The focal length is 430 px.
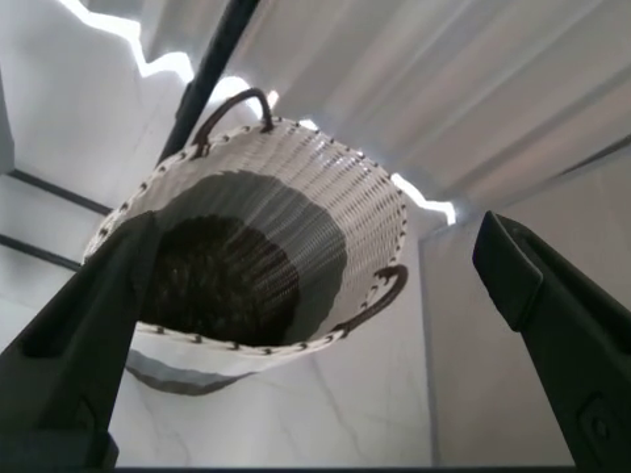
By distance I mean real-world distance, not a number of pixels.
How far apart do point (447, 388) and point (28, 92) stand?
1.275m

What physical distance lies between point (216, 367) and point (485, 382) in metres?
0.813

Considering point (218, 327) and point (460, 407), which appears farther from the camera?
point (460, 407)

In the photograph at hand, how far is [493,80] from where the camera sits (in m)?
1.110

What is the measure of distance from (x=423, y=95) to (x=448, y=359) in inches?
28.83

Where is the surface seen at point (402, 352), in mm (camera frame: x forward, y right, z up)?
(1193, 241, -322)

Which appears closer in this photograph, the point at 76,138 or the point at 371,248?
the point at 371,248

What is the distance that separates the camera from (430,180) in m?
1.468

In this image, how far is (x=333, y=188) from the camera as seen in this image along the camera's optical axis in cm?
80.1

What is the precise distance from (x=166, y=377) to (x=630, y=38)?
1.231 metres

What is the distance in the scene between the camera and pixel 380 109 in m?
1.234

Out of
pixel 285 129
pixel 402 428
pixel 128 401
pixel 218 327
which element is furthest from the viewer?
pixel 402 428

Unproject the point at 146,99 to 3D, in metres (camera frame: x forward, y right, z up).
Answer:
(1.091, -0.447, 0.364)

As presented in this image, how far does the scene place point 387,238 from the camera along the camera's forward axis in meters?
0.724

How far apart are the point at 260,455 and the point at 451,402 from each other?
0.537m

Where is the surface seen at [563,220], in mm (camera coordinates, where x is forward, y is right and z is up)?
(1140, 644, 43)

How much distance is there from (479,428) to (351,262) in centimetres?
59.9

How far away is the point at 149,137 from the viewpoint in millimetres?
1054

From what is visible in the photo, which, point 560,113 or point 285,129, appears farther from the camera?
point 560,113

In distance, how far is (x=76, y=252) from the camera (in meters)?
0.836

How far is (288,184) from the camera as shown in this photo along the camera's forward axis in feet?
2.629

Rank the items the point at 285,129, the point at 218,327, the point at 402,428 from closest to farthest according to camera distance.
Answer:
the point at 285,129 → the point at 218,327 → the point at 402,428

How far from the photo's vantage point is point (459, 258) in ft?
4.423
